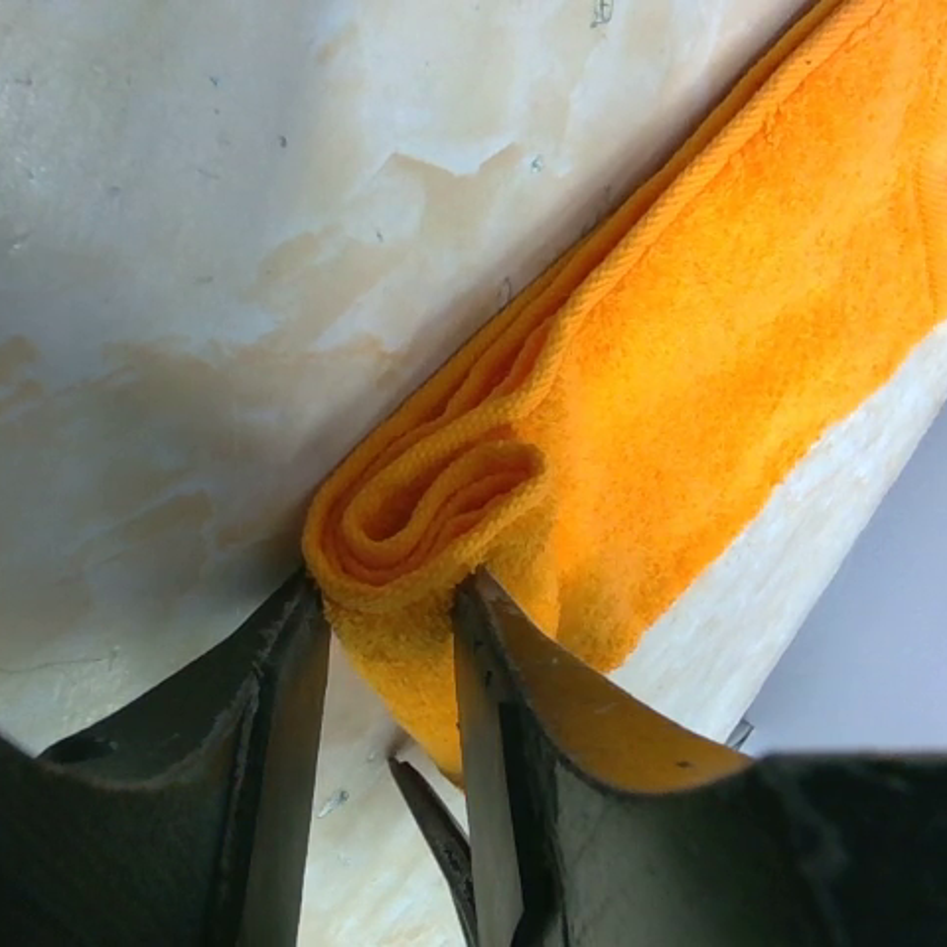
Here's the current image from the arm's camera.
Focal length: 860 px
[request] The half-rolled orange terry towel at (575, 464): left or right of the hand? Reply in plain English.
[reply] Relative to the end effector, the half-rolled orange terry towel at (575, 464) falls on the right.
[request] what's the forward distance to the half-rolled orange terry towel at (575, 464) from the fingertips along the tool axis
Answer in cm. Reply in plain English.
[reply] The along-axis distance from the fingertips to the half-rolled orange terry towel at (575, 464) works out to 2.8 cm.
